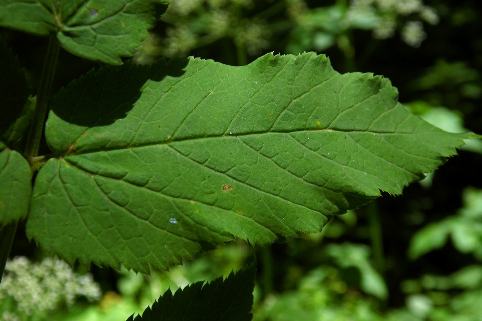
how far away is the toothed leaf below at column 207, row 300 from the camera in this shot
[cm]
Answer:
15.2 centimetres
how far away is the green plant stem at column 42, row 99 from the camera in this shot
[cm]
Answer:
14.9 centimetres
how far away is the spot at column 325, row 155 from the camera in this shot
[cm]
Answer:
14.9 centimetres
how far away is the spot at column 381, row 152 from the camera in this shot
[cm]
Answer:
15.1 centimetres
how far away is the spot at column 190, row 243 from the camera in this shot
[cm]
Answer:
14.5 centimetres
how far away is the spot at column 62, row 225 from the camera in this shot
[cm]
Answer:
14.4 centimetres
